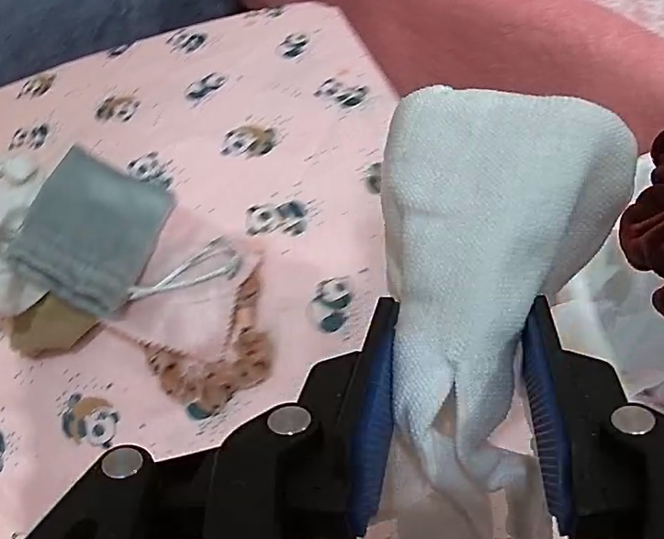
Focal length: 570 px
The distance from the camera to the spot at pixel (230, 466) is 7.7 cm.
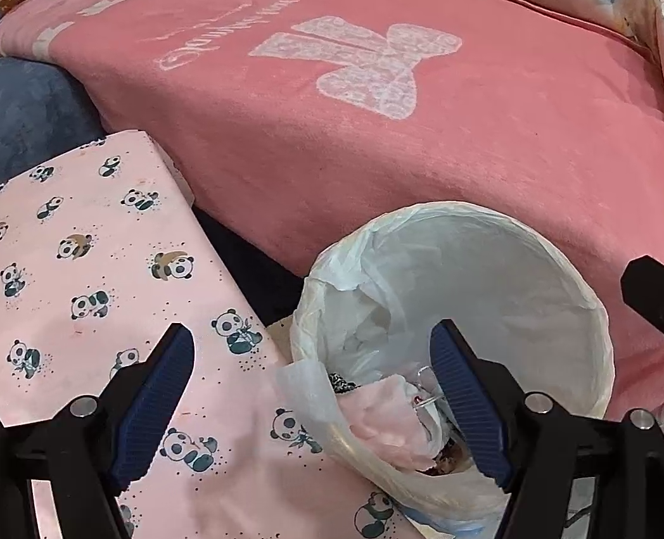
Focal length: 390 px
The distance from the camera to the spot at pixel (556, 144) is 35.6 cm.
